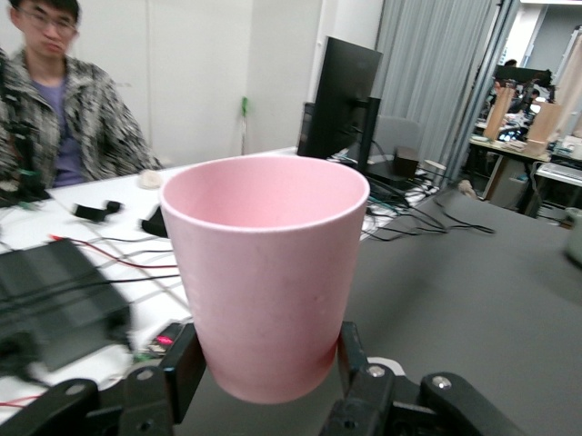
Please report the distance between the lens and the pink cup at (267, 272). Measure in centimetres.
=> The camera is 9.6cm from the pink cup at (267, 272).
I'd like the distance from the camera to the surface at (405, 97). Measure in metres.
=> Looks like 2.481m.
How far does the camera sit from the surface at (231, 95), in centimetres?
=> I'd estimate 261.0cm.
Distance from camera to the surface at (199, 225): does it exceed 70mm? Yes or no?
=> Yes
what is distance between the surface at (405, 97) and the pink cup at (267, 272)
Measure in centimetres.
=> Around 266.7cm, point to point.
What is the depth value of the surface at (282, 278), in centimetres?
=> Approximately 9.7cm.
